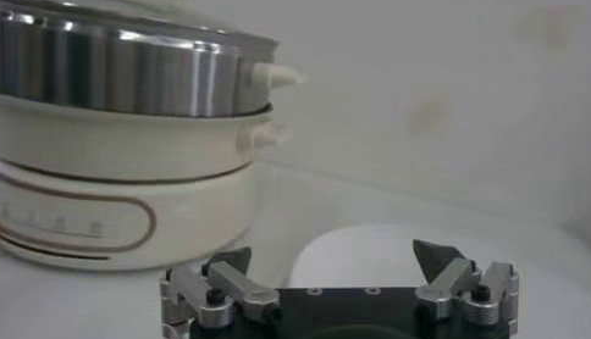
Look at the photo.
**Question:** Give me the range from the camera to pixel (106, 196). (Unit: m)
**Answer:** 0.339 m.

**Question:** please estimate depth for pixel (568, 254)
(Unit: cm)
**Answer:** 56.2 cm.

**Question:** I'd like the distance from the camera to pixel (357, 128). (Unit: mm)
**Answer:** 712 mm.

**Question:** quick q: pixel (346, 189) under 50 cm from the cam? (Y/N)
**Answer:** N.

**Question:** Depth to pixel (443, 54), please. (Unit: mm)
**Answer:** 657 mm.

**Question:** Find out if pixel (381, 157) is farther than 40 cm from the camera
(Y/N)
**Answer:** Y.

